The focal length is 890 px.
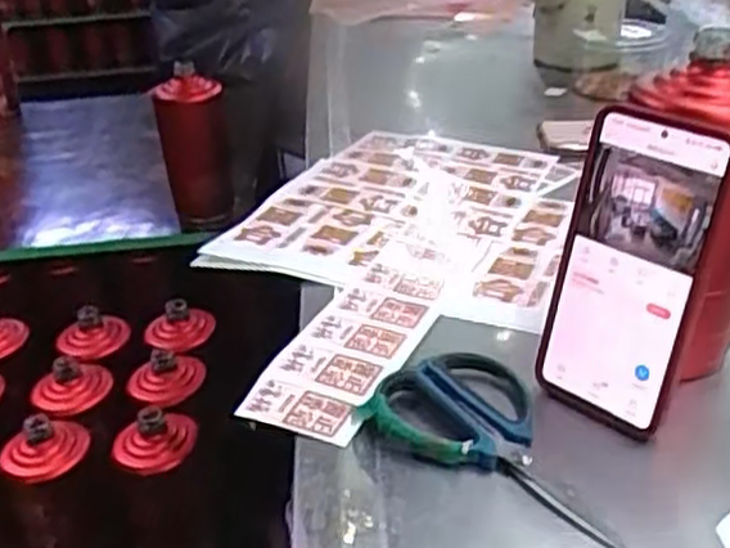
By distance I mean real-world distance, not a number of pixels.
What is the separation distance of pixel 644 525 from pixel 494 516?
8.0cm

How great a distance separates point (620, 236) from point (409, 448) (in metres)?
0.16

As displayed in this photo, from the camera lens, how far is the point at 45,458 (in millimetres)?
833

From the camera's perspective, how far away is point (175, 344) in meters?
1.00

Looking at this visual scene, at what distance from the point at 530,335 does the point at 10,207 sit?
1.05m

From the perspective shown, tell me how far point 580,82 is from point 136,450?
0.70 m

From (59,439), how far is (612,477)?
1.836 ft

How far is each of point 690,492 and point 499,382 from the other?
0.12 meters

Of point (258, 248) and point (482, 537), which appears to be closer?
point (482, 537)

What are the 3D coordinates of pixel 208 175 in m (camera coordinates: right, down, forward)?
(-0.187, -0.118, 1.077)

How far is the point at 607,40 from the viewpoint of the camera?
40.92 inches

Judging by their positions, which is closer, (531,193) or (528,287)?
(528,287)

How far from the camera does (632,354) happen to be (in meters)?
0.48

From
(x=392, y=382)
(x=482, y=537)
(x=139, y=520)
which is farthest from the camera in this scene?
(x=139, y=520)

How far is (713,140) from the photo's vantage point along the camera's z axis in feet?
1.44

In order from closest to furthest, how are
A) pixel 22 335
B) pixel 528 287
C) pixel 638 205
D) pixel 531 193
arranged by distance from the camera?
pixel 638 205 → pixel 528 287 → pixel 531 193 → pixel 22 335

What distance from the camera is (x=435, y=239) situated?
2.309 ft

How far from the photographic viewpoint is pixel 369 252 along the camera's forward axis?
0.67 metres

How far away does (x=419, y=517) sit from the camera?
439mm

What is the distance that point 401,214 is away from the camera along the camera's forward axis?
735mm

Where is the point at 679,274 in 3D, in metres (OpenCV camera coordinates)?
(0.162, 0.000, 0.455)

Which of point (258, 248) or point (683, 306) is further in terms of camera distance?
point (258, 248)

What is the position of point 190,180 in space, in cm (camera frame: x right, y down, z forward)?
(-20.9, -11.2, 108.1)
